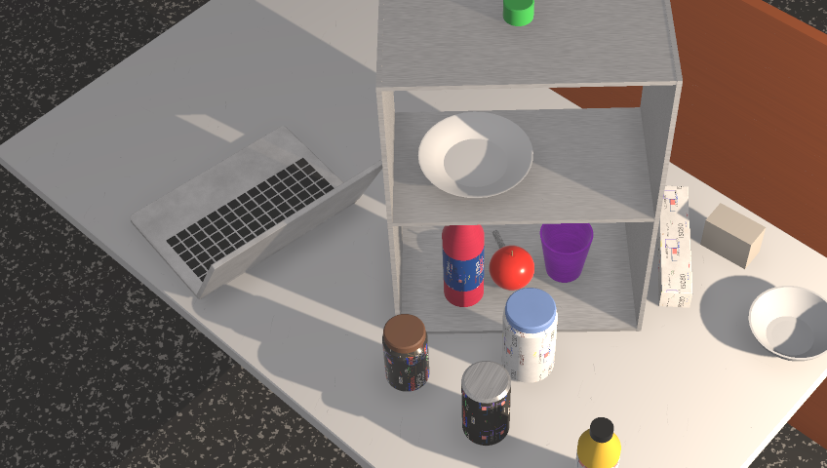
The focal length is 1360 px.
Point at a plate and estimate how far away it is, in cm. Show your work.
Pixel: (475, 154)
Edges: (418, 155), (532, 155)
Apparent span = 532 - 418 = 114 px
Physical span ≈ 15.4 cm
Distance = focal length · physical span / apparent span = 1360 · 15.4 / 114 = 183.7 cm
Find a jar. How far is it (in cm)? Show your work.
Pixel: (529, 334)
Edges: (502, 333), (555, 336)
Apparent span = √((555 - 502)² + (336 - 333)²) = 53 px
Physical span ≈ 7.3 cm
Distance = focal length · physical span / apparent span = 1360 · 7.3 / 53 = 187.3 cm
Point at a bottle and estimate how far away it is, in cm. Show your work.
Pixel: (599, 446)
Edges: (577, 442), (619, 442)
Apparent span = 619 - 577 = 42 px
Physical span ≈ 5.3 cm
Distance = focal length · physical span / apparent span = 1360 · 5.3 / 42 = 171.6 cm
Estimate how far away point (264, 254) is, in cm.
204.8
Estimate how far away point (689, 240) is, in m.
2.034
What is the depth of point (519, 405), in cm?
191.2
